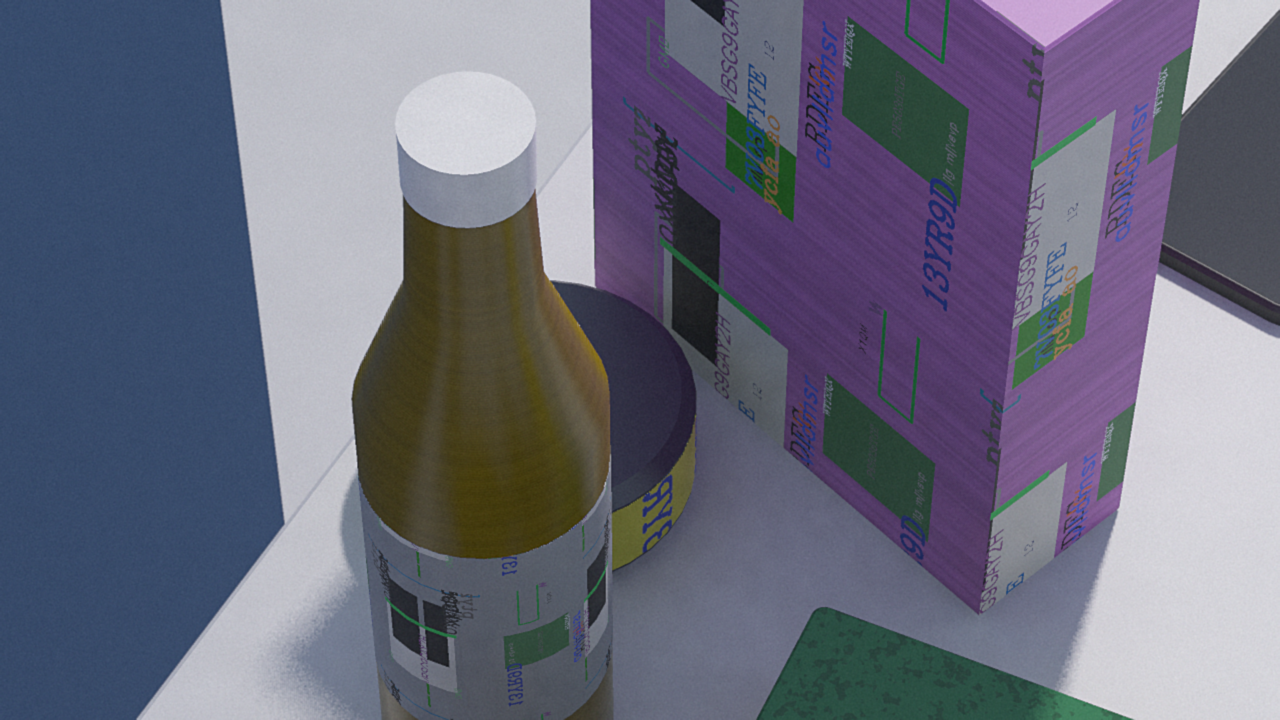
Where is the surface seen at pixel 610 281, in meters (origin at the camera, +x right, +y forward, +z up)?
(-0.008, 1.073, 0.022)

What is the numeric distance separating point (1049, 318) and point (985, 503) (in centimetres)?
6.6

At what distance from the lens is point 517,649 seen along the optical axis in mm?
909

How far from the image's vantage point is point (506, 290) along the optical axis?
2.728 feet

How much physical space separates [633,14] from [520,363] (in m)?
0.162

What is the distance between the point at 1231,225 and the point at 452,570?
0.307m

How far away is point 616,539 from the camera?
39.54 inches

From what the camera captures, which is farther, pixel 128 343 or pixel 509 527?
pixel 128 343

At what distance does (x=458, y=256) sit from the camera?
0.821 meters

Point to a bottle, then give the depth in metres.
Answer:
(483, 437), 0.854 metres

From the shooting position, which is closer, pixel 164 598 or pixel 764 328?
pixel 764 328

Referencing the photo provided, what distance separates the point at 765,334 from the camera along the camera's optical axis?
101.8 cm

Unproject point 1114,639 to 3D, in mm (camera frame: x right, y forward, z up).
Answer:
(126, 1005, -74)

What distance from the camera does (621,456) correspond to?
3.282 ft

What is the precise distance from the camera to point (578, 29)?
2.145 metres

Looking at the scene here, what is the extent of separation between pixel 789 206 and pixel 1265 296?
0.564 ft

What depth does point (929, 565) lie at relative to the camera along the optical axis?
40.00 inches

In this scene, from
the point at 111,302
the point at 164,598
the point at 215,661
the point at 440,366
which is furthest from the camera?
the point at 164,598
